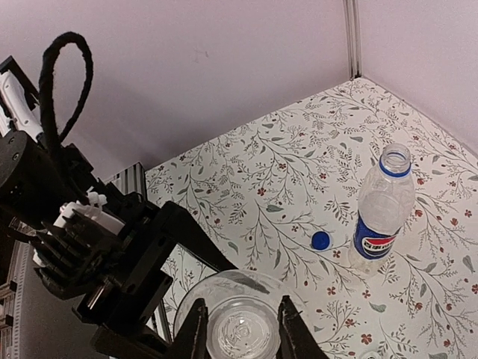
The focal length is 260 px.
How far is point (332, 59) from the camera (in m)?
0.69
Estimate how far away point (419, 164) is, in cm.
43.2
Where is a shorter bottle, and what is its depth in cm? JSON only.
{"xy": [387, 191], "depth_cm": 20.7}
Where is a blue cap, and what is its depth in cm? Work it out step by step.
Location: (321, 238)
Edge pixels: (321, 231), (321, 250)
Size in the image = 250 - 231 = 19 px
Actual size ≈ 3.1 cm
Distance = focal length · actual size / size in the image = 260 · 3.1 / 19 = 42.4 cm
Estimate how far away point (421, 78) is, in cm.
48.4
